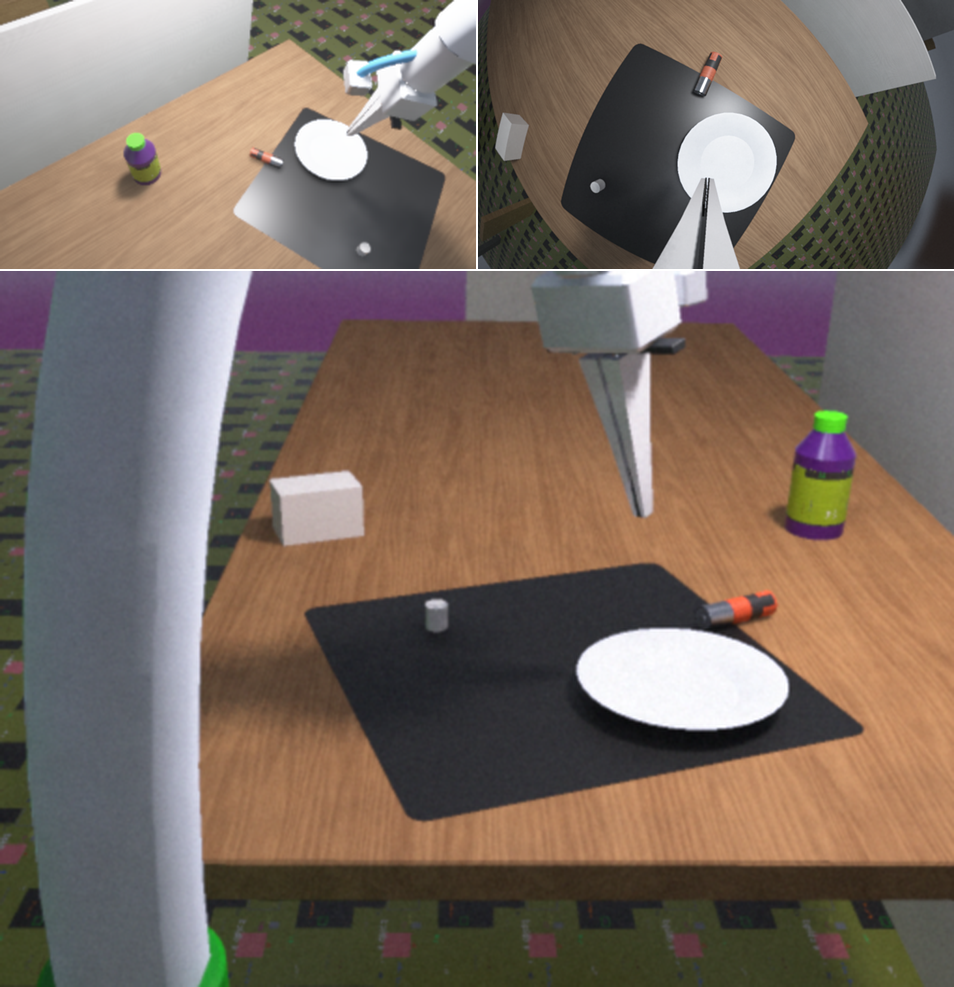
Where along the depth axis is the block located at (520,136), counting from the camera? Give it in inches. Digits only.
7.5
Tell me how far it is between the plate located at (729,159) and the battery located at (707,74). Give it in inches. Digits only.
5.2
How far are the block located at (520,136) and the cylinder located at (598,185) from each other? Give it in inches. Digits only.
8.8
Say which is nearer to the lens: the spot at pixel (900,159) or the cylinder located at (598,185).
cylinder located at (598,185)
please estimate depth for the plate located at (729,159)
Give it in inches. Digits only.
10.6
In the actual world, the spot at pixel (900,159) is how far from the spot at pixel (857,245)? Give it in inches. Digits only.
50.6
